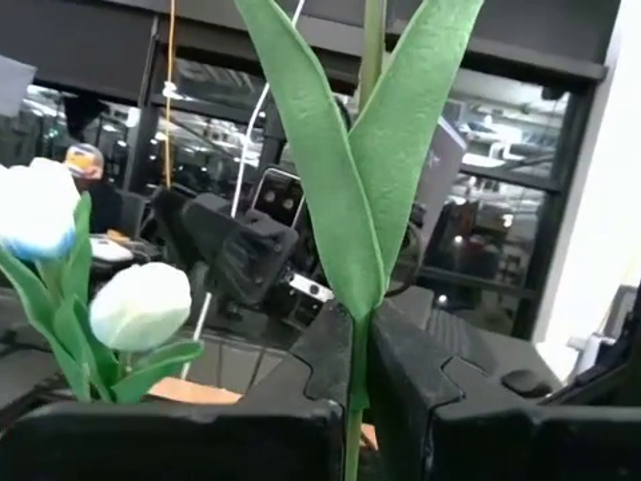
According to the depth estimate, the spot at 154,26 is three hundred eight centimetres from the camera.
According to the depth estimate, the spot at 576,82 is three hundred eighteen centimetres from the camera.
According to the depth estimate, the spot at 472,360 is ninety-two centimetres from the camera.
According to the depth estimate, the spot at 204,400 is sixty-six centimetres from the camera.
